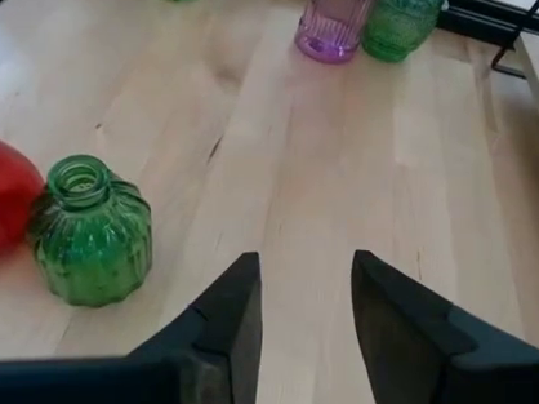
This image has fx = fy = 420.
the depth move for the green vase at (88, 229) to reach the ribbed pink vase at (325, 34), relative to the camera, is farther
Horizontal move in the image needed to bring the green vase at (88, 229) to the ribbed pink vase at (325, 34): right.
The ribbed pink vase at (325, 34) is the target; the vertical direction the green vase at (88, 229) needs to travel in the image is up.
